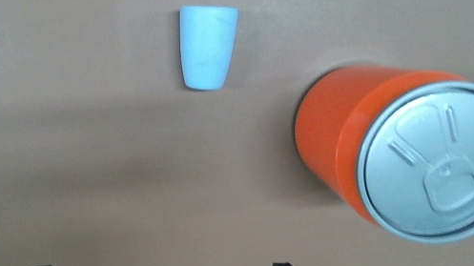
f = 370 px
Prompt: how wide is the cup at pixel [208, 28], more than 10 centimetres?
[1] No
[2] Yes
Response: 1

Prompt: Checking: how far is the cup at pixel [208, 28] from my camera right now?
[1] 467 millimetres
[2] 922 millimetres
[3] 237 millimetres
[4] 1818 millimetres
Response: 1

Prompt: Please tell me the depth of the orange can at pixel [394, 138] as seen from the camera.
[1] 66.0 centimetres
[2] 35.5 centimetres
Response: 2

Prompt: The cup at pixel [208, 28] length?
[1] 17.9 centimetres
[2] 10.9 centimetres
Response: 2

